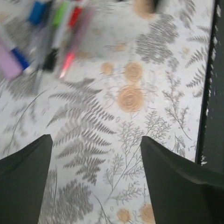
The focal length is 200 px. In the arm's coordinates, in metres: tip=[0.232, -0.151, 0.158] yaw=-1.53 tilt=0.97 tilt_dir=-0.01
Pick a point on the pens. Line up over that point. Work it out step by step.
Pens: pixel (55, 32)
Where the gripper would land: (91, 136)
Error right in the image ≈ -0.055 m
Error up in the image ≈ 0.151 m
Image right, in the arm's axes = (cos(yaw), sin(yaw)) = (cos(-1.53), sin(-1.53)) = (0.041, -0.999)
Image up, in the arm's axes = (-sin(yaw), cos(yaw)) = (0.999, 0.041)
Move = error right · image right + error up · image up = -0.055 · (0.041, -0.999) + 0.151 · (0.999, 0.041) = (0.149, 0.061) m
Goal = tip + move = (0.232, -0.151) + (0.149, 0.061) = (0.381, -0.090) m
Distance to move = √(0.149² + 0.061²) = 0.161 m
Lined up already (within 0.02 m)? 0.161 ≥ 0.02, so no
